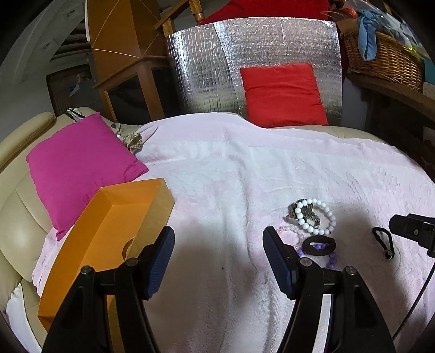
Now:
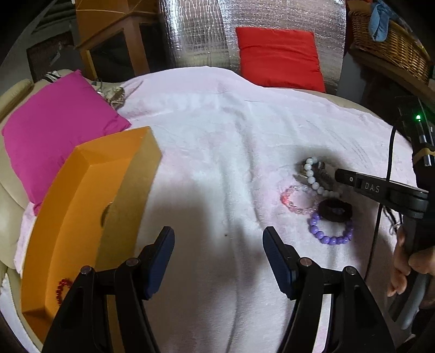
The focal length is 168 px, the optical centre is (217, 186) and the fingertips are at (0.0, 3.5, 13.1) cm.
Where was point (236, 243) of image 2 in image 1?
[229, 274]
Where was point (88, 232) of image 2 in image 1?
[110, 261]
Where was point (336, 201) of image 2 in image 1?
[321, 237]
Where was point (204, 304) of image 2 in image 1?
[200, 321]
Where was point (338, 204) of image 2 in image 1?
[322, 239]
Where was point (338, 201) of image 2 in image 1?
[323, 237]
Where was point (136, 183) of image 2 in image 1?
[153, 225]
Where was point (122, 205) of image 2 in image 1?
[141, 243]
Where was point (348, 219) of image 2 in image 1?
[332, 252]
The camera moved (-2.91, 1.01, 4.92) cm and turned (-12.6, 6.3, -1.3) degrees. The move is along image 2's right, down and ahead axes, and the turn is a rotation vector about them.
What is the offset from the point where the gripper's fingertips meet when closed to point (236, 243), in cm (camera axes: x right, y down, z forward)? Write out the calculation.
Match in image 1: (229, 274)
Lens distortion: noticeable, but triangulation still works here
Corrected for the turn = (229, 274) rotated by (12.6, -6.3, 1.3) degrees = (209, 231)
Disparity in x = 209 - 236 = -27 px
Pixels from centre = 209 - 217 = -8 px
Depth = (focal length · move right - pixels from centre · move ahead) / disparity = (168 · (-2.91) - (-8) · 4.92) / (-27) = (-488.88 - (-39.36)) / (-27) = -449.52 / (-27) = 16.6 cm
Right of the camera ≈ 2.0 cm
Down from the camera ≈ 5.9 cm
Offset = (right, down, depth) - fingertips = (2.0, 5.9, 16.6) - (0.0, 3.5, 13.1) = (2.0, 2.4, 3.5) cm
If I closed now, would that point be between the fingertips? no
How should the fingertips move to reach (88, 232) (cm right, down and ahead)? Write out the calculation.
Match in image 1: (110, 261)
Lens distortion: too large to triangulate
Estimated depth ≈ 18.6 cm
Right of the camera ≈ -19.1 cm
Down from the camera ≈ 6.8 cm
Offset = (right, down, depth) - fingertips = (-19.1, 6.8, 18.6) - (0.0, 3.5, 13.1) = (-19.1, 3.3, 5.5) cm
If I closed now, would that point be between the fingertips? no
